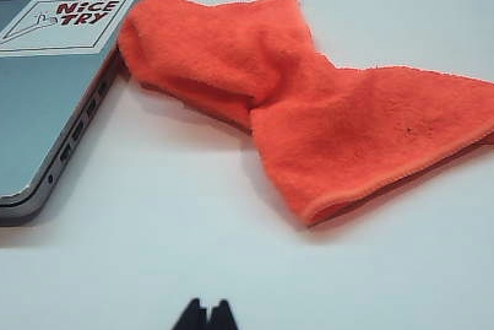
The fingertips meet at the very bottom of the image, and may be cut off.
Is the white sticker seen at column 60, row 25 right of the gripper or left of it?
left
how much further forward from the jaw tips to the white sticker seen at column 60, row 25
0.318 m
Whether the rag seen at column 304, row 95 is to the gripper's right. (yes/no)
yes
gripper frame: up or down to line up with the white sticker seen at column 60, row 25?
down
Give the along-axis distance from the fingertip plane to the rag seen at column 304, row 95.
0.194 m
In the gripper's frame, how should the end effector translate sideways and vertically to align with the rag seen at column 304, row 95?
0.027 m right, 0.068 m down
